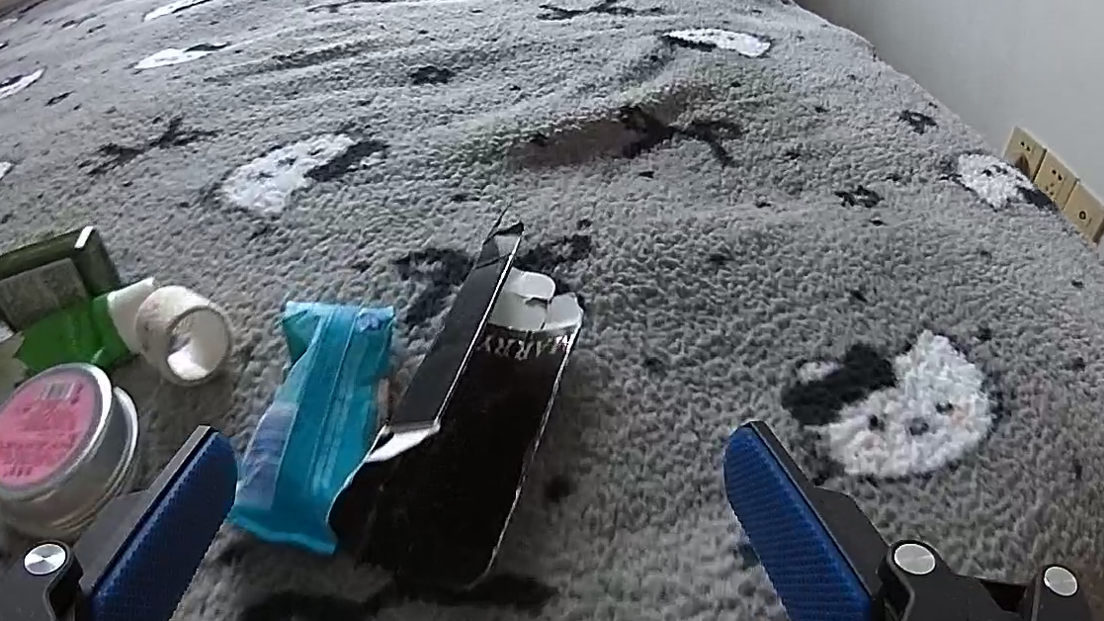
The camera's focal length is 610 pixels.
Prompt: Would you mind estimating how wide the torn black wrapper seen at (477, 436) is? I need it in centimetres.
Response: 4.2

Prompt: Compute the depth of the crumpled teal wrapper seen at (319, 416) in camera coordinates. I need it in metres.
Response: 0.174

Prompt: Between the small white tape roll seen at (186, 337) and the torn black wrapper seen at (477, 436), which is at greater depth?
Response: small white tape roll

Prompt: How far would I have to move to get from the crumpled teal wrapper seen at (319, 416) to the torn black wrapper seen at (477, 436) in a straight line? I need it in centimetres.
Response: 4.7

